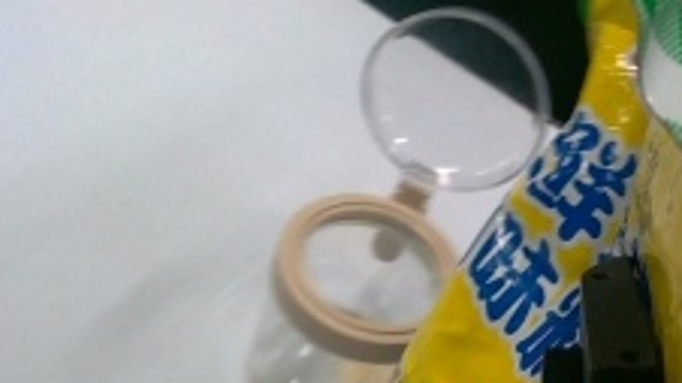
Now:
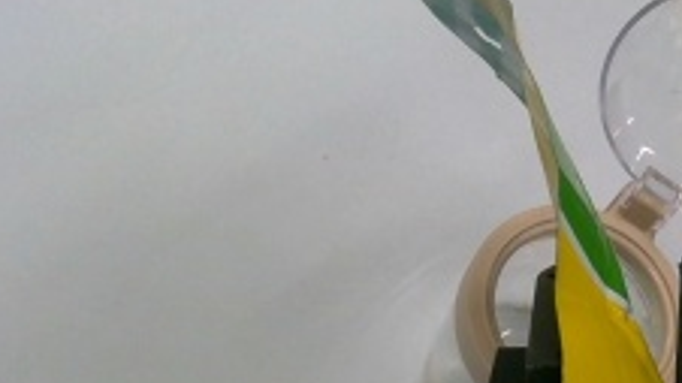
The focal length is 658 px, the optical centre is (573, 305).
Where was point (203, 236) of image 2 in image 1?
[8, 276]
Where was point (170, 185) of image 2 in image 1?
out of view
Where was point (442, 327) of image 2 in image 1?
[257, 330]
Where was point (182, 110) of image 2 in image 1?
out of view
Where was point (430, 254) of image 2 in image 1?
[237, 274]
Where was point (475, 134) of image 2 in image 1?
[264, 177]
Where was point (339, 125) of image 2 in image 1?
[134, 176]
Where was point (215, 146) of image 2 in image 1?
[9, 199]
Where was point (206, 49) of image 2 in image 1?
out of view
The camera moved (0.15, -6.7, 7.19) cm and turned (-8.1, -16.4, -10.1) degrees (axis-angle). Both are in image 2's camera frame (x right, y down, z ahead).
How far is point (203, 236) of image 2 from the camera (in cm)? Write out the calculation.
Same point in image 1: (8, 276)
Lens distortion: too large to triangulate
Estimated depth ≈ 27.5 cm
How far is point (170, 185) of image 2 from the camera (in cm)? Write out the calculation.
Same point in image 1: out of view, so can't triangulate
Estimated depth ≈ 27.8 cm
